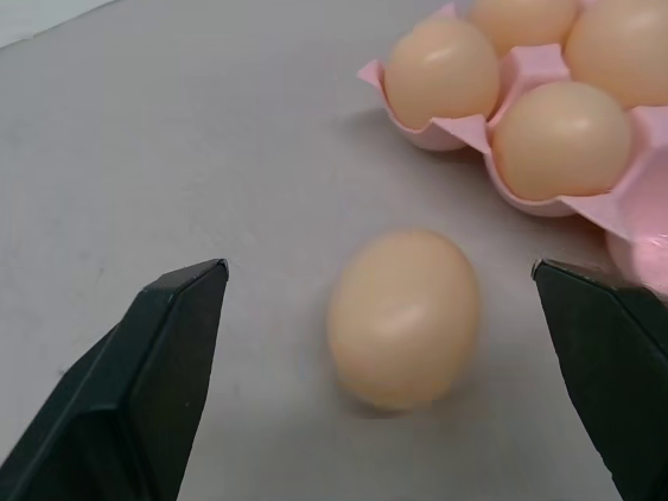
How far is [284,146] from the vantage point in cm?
17.4

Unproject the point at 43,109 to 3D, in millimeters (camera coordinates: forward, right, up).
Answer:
(185, -116, 56)

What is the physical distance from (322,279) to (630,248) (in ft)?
0.29

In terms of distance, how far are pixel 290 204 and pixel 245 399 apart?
0.07m

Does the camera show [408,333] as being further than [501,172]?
No

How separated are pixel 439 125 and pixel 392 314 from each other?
6.7 cm

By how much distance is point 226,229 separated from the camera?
0.15 meters

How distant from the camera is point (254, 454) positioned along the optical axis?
11.0 cm

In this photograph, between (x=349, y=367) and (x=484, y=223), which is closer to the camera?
(x=349, y=367)

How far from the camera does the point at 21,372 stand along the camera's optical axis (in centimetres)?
12.5

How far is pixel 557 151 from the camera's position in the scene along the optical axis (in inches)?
4.78

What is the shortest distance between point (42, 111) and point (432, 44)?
0.15m

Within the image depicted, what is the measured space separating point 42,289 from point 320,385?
3.51 inches

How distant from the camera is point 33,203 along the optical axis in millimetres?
158

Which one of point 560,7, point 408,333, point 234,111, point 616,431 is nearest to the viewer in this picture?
point 616,431

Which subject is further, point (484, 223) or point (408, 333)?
point (484, 223)

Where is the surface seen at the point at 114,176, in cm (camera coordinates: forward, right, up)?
(16.5, -7.8, 2.6)

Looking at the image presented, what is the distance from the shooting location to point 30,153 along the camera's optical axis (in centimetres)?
17.2

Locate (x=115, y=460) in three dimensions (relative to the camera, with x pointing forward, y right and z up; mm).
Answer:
(61, -29, -27)

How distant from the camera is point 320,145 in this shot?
175 millimetres

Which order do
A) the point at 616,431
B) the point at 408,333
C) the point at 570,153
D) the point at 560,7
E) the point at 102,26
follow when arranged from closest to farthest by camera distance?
1. the point at 616,431
2. the point at 408,333
3. the point at 570,153
4. the point at 560,7
5. the point at 102,26

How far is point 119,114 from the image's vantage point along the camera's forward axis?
7.22 inches

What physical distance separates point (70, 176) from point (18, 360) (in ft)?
0.23
